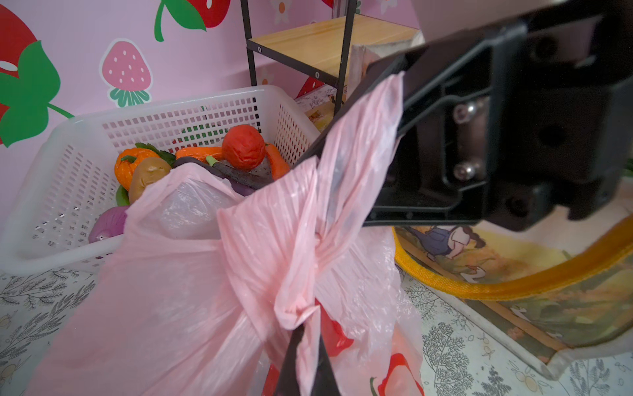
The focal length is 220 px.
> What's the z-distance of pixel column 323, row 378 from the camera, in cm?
That's 6.4 cm.
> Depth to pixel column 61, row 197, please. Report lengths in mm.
274 mm, roughly.
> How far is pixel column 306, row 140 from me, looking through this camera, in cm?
Roughly 34.3 cm.
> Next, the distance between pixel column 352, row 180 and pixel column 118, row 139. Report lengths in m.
About 0.451 m apart.
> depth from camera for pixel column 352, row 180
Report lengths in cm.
7.9 cm, roughly.
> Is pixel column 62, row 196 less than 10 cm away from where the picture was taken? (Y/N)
N
